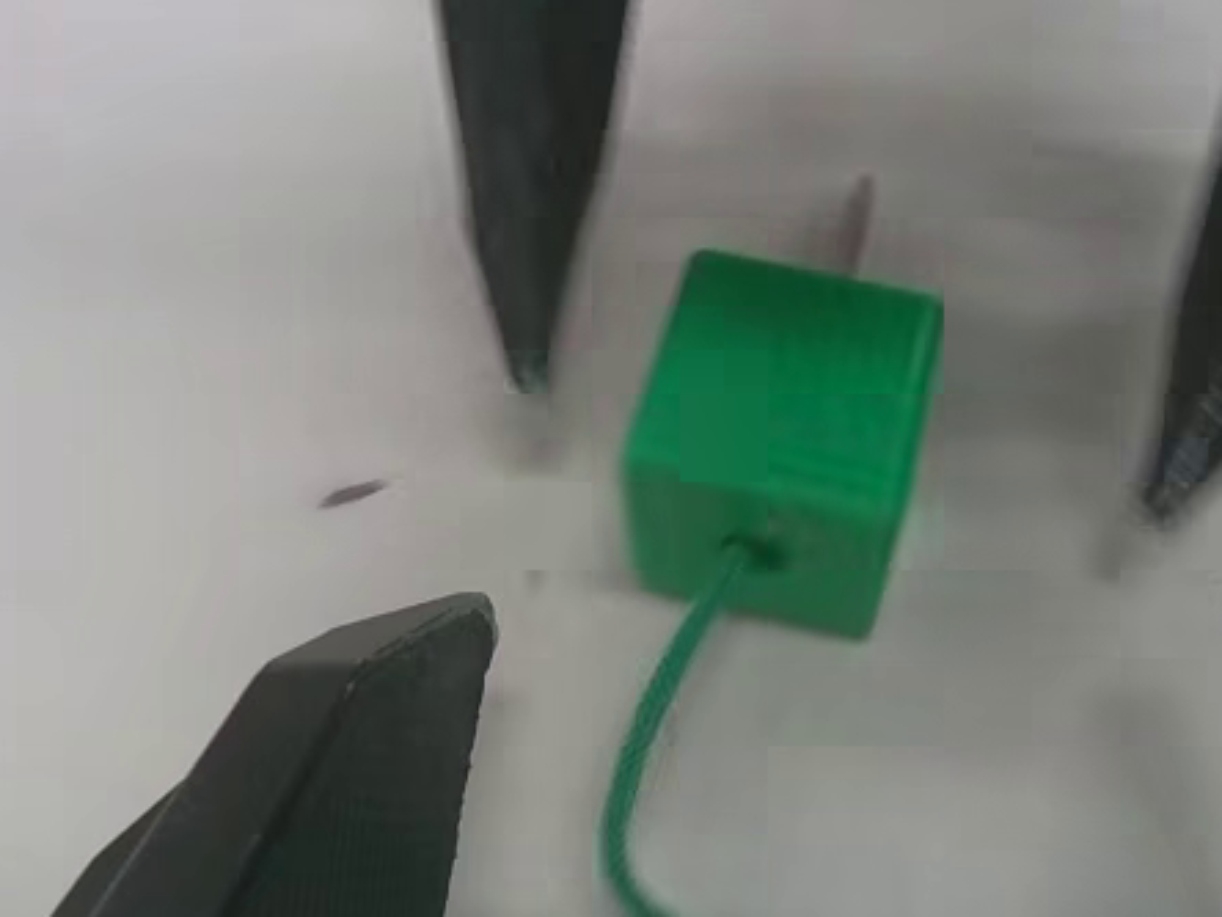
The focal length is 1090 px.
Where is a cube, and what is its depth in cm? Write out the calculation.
Pixel: (783, 408)
Endpoints: (736, 607), (813, 272)
Apparent size = sqrt((813 - 736)^2 + (607 - 272)^2) = 344 px
Actual size: about 3.7 cm
Distance = focal length * actual size / apparent size = 1090 * 3.7 / 344 = 11.7 cm
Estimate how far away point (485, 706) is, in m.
0.11
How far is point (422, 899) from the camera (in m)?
0.08
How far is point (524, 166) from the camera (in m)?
0.11
